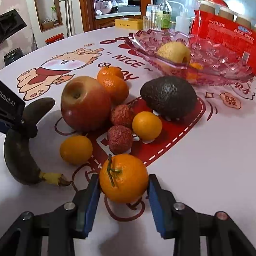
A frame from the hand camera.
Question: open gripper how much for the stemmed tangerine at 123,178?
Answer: Looks like 3.9 centimetres.

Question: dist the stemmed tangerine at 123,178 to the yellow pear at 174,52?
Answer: I get 23.8 centimetres.

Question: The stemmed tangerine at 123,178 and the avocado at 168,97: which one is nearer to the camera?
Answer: Closer: the stemmed tangerine

